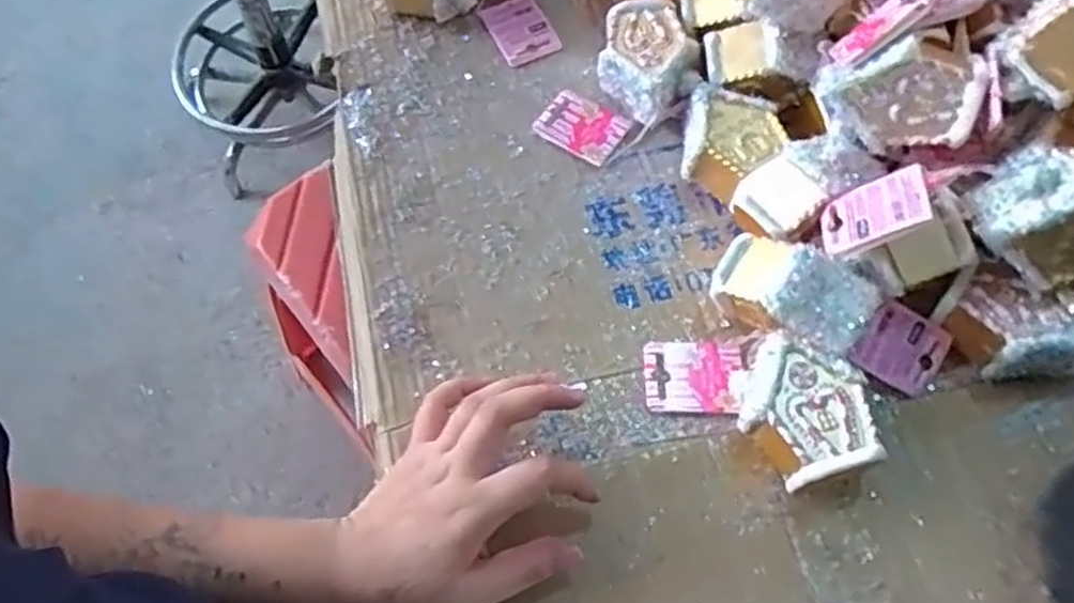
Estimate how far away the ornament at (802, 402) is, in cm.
45.1
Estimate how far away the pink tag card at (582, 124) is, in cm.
57.6
